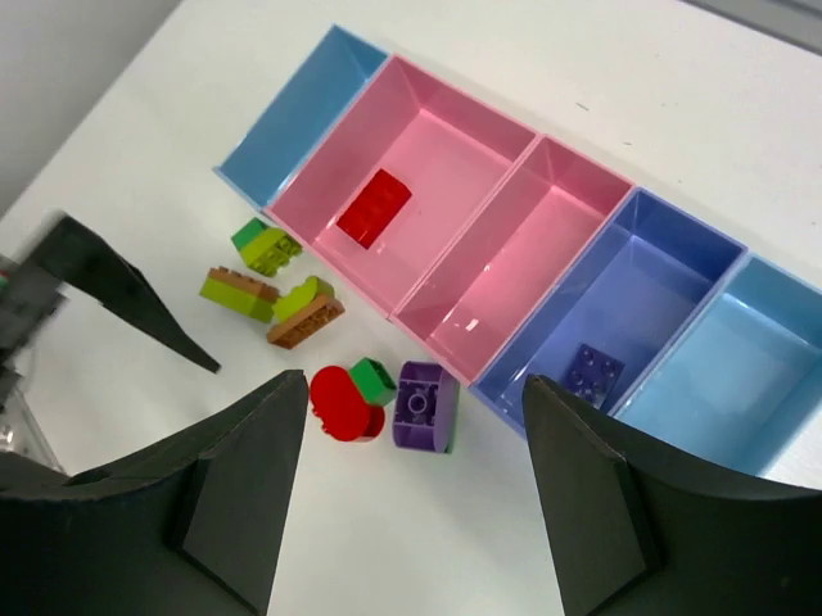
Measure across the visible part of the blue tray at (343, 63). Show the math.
True size ≈ 17.1 cm
Edge pixels: (238, 192), (362, 41)
Size in the image = √((362 − 238)² + (192 − 41)²) = 195 px
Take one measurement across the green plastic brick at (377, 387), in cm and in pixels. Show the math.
True size ≈ 3.8 cm
Edge pixels: (360, 361), (387, 402)
Size in the image = √((387 − 360)² + (402 − 361)²) = 49 px
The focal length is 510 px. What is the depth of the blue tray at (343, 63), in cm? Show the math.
Depth = focal length × true size ÷ size in the image = 510 × 17.1 ÷ 195 = 44.7 cm
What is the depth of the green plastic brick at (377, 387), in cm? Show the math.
Depth = focal length × true size ÷ size in the image = 510 × 3.8 ÷ 49 = 39.6 cm
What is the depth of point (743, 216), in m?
0.357
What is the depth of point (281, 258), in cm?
46.6
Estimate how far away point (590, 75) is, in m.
0.424
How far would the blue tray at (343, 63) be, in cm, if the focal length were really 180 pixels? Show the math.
Depth = focal length × true size ÷ size in the image = 180 × 17.1 ÷ 195 = 15.8 cm
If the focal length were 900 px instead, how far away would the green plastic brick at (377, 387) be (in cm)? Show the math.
Depth = focal length × true size ÷ size in the image = 900 × 3.8 ÷ 49 = 69.8 cm
